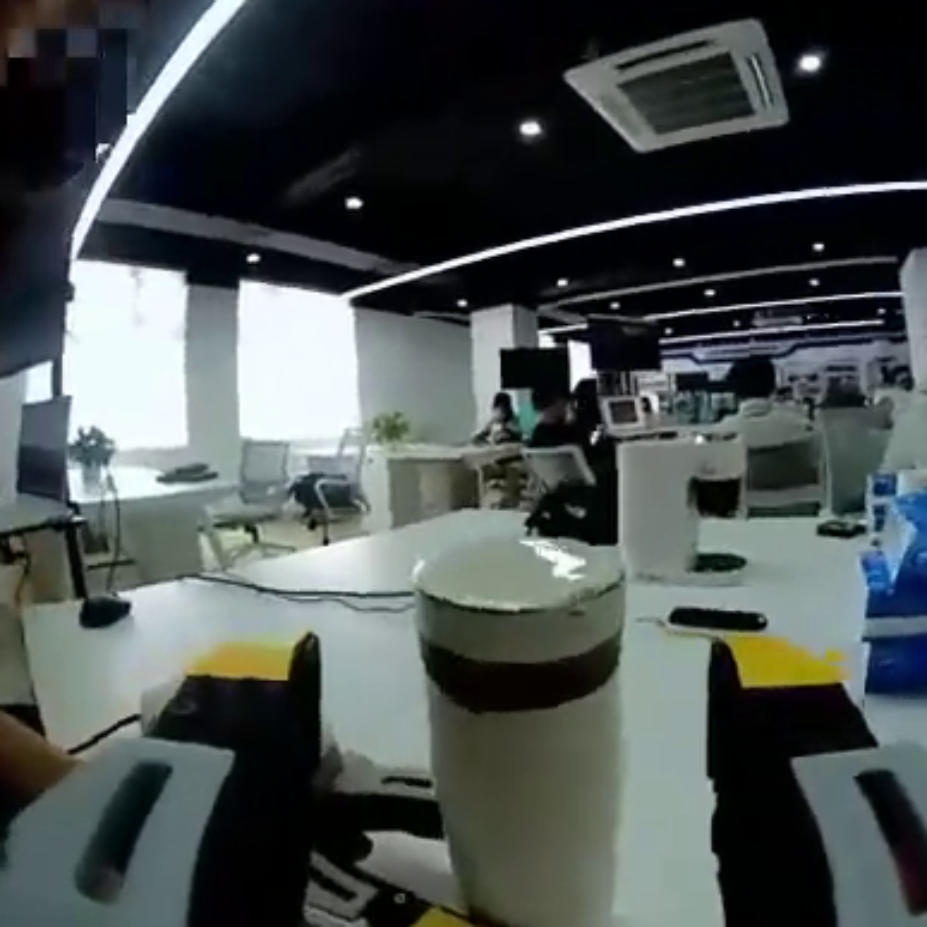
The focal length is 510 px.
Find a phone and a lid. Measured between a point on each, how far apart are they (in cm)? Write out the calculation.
Phone: pixel (707, 621), depth ≈ 53.0 cm
Lid: pixel (516, 576), depth ≈ 13.2 cm
Offset in the image plane ≈ 30.5 cm
Depth offset = 53.0 − 13.2 = 39.8 cm
Straight-line distance = √(offset in the image plane² + depth offset²) = √(30.5² + 39.8²) = 50.1 cm
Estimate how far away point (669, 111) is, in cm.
234.7
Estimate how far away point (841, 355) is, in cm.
510.1
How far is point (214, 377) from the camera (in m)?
4.48
